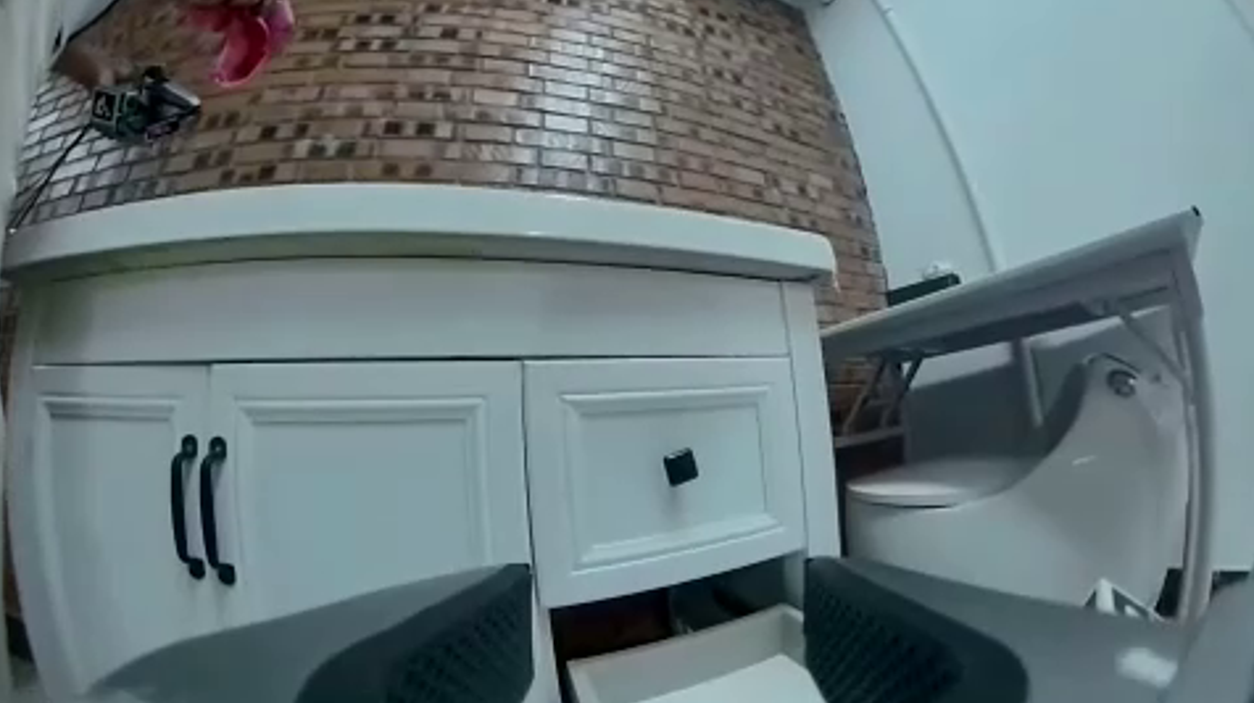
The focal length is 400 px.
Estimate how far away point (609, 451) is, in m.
0.351
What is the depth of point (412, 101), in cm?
77.8
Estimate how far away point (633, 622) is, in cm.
71.0
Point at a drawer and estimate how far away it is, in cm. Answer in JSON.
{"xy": [617, 522], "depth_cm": 34.1}
